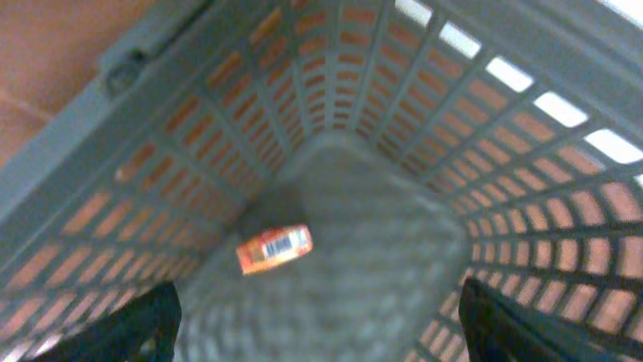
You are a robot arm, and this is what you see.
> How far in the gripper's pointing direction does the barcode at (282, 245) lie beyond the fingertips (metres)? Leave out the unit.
0.191
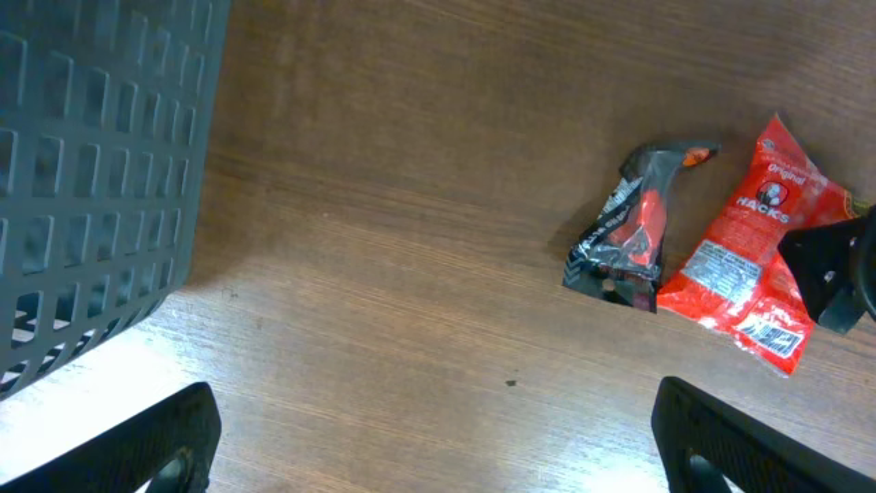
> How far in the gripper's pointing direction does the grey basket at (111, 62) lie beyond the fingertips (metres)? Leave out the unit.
0.173
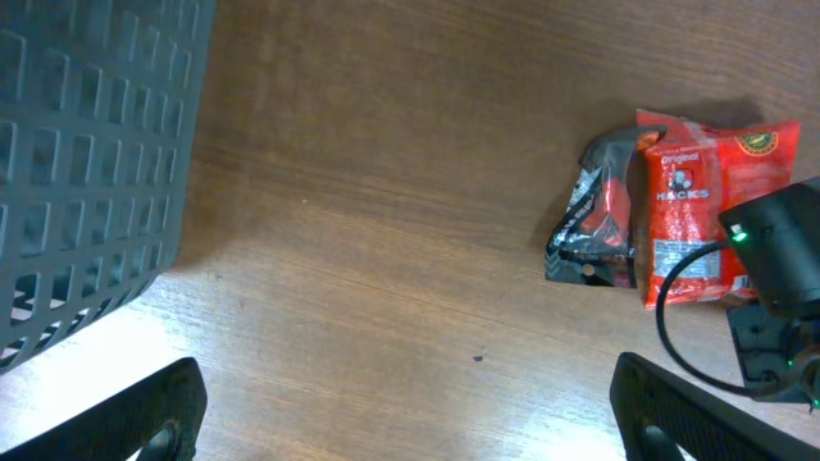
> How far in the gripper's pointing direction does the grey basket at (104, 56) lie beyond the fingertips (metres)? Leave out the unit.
0.172
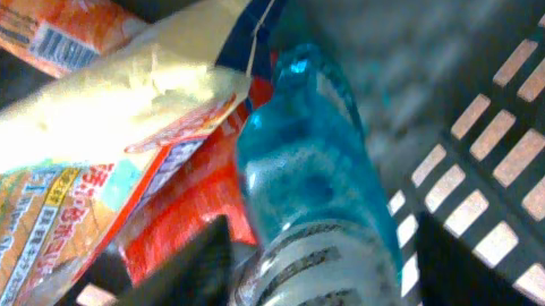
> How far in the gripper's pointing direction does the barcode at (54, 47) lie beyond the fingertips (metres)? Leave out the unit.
0.085
